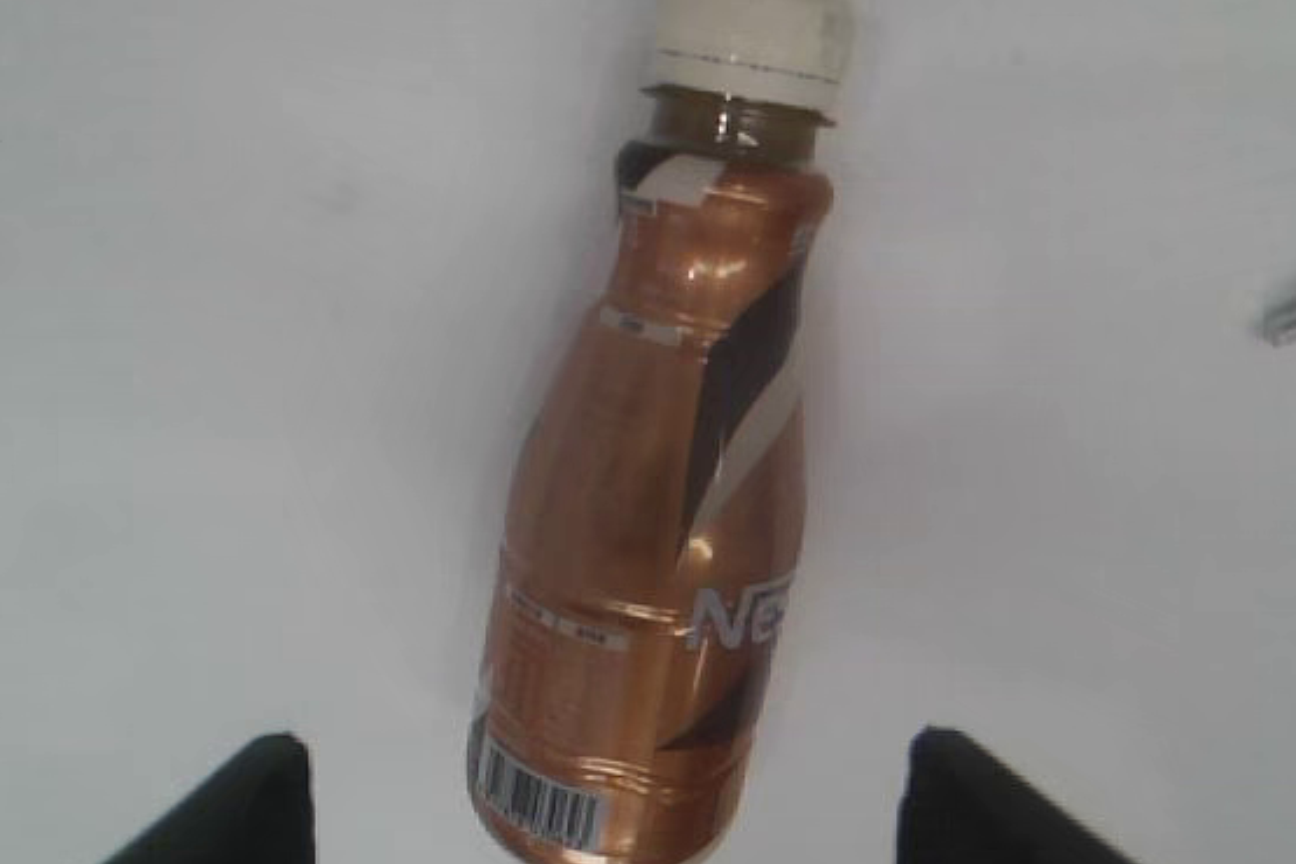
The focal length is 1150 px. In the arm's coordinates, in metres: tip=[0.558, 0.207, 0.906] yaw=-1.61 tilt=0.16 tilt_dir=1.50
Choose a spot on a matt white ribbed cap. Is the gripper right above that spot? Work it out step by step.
Matt white ribbed cap: pixel (771, 47)
Going straight down, the gripper lands at: (675, 530)
Error right in the picture ≈ 0.011 m
Error up in the picture ≈ 0.076 m
Picture right, in the arm's axes = (cos(yaw), sin(yaw)) = (cos(-1.61), sin(-1.61)) = (-0.039, -0.999)
Picture up, in the arm's axes = (-sin(yaw), cos(yaw)) = (0.999, -0.039)
Move = error right × picture right + error up × picture up = 0.011 × (-0.039, -0.999) + 0.076 × (0.999, -0.039) = (0.075, -0.014) m
Target = tip + move = (0.558, 0.207) + (0.075, -0.014) = (0.633, 0.193) m
Length of the move = √(0.075² + (-0.014)²) = 0.076 m
Lined up (within 0.02 m)? 0.076 ≥ 0.02, so no
